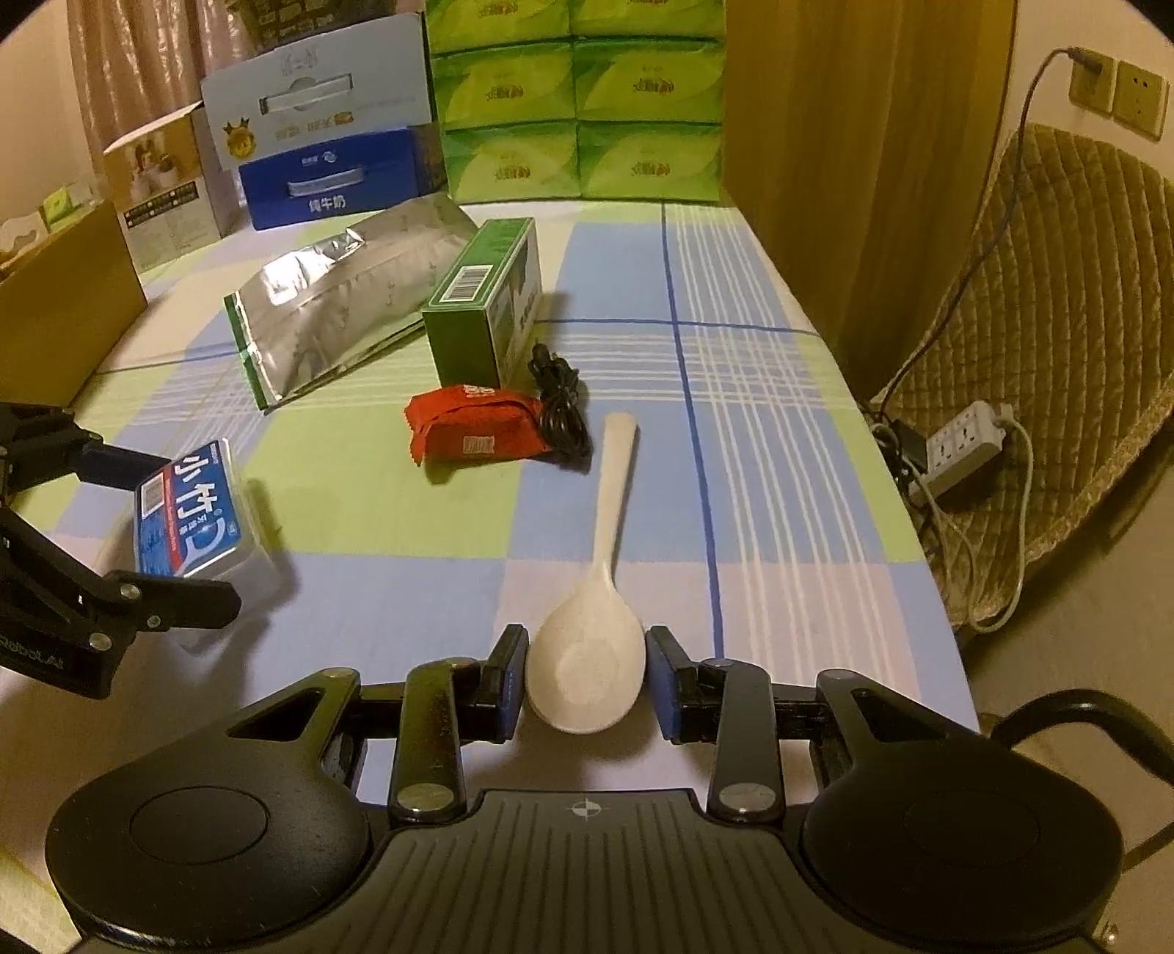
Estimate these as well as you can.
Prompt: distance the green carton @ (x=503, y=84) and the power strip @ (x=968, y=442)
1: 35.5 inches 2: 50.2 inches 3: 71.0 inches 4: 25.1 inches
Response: 4

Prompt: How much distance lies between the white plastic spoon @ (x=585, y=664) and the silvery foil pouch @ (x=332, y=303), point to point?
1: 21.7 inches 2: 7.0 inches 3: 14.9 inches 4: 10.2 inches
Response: 4

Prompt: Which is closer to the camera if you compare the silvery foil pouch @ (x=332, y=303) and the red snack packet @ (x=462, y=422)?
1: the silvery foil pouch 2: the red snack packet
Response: 2

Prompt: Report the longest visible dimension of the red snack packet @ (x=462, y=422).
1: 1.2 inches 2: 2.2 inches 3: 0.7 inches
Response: 2

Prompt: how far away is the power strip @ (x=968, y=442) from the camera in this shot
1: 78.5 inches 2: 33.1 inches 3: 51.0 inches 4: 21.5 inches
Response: 4

